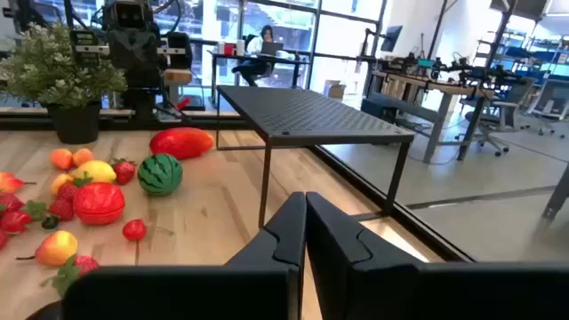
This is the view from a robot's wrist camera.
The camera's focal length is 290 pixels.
Along where the gripper points, the separation between its tips and the smooth yellow fruit at pixel (100,170) is 28cm.
In the gripper's forward direction, the gap from the tips to the small orange fruit at pixel (64,178) measures 26cm.
Seen from the wrist camera, the small orange fruit at pixel (64,178) is offset from the fingertips by 31cm to the left.
